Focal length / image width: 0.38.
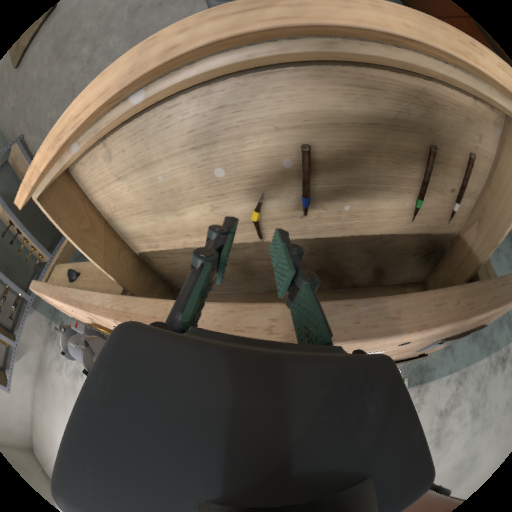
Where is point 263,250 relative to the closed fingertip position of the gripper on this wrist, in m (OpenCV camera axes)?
(0.014, 0.002, 0.144)

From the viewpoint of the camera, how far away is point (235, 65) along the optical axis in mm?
72

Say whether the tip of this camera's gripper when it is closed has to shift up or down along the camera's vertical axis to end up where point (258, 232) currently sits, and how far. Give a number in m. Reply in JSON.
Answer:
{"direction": "up", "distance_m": 0.022}

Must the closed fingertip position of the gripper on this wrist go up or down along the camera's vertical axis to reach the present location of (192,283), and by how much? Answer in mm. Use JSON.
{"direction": "down", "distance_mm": 24}

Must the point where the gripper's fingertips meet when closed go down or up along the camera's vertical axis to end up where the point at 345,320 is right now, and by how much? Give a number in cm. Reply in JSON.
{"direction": "down", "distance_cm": 7.7}

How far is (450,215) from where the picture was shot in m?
0.19

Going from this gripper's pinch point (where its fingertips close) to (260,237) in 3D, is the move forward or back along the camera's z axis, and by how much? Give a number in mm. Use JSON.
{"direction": "forward", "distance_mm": 106}

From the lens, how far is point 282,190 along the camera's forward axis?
0.718 ft

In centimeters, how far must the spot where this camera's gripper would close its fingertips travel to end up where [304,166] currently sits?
9.7

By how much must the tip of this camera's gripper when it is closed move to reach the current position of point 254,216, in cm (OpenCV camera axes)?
(-0.1, -4.0, 7.5)

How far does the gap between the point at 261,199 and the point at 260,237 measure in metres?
0.07

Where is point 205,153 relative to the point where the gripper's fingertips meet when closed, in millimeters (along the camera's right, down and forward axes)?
(-54, -101, 17)

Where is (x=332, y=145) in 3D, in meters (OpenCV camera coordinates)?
(0.077, -0.112, 0.164)

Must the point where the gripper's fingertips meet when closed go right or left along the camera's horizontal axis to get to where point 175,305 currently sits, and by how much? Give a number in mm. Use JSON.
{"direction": "left", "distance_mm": 35}

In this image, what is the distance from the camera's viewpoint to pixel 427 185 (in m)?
0.16

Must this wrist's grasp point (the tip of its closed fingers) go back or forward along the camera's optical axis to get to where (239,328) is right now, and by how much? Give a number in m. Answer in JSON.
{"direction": "forward", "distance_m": 0.028}

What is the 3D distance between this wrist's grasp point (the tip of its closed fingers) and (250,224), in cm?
10.5

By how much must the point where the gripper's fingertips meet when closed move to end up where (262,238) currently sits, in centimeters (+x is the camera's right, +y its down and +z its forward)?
(1.1, -1.5, 11.2)
